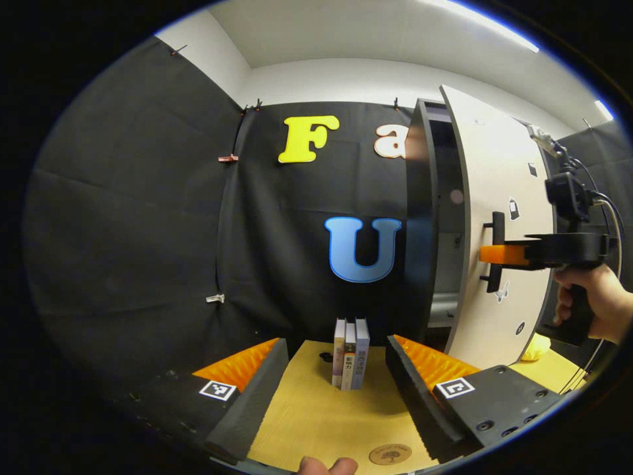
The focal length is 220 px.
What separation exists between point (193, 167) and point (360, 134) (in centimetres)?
76.5

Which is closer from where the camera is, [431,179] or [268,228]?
[431,179]

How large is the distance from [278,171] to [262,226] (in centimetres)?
30.3

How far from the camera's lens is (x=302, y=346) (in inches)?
32.97

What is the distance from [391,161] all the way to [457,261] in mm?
567

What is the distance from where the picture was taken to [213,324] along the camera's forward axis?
0.812 metres

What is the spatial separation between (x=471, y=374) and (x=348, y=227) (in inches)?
32.27

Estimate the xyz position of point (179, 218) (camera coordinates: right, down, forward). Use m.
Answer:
(-0.520, -0.081, 0.671)

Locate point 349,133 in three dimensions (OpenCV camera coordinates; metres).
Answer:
(0.147, -0.568, 0.893)

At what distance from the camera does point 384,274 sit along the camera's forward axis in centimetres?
83.2

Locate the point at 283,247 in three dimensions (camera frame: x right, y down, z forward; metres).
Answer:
(-0.144, 0.051, 0.915)

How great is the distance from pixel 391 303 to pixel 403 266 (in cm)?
18.6

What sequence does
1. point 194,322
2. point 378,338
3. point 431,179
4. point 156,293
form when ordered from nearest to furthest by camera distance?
1. point 431,179
2. point 156,293
3. point 194,322
4. point 378,338

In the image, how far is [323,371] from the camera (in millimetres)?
634

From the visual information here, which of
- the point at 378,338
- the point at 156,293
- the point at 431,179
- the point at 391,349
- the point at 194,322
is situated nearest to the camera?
the point at 391,349

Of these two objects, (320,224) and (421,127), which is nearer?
(421,127)

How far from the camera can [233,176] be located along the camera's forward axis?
930mm

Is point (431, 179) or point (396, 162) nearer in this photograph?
point (431, 179)

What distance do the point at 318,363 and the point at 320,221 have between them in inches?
26.29

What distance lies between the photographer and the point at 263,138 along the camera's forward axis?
950 millimetres

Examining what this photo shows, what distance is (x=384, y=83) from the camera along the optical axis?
0.873 meters

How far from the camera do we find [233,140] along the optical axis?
0.922 m

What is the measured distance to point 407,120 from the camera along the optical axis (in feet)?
2.818
